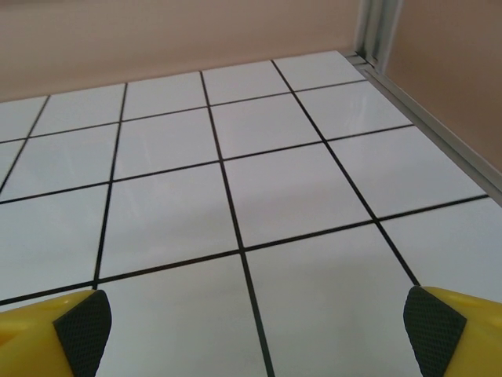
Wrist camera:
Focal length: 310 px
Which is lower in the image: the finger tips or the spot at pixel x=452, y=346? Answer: the spot at pixel x=452, y=346
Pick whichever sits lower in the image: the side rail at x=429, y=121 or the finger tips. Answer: the finger tips
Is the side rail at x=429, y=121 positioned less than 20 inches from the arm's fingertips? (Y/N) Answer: Y
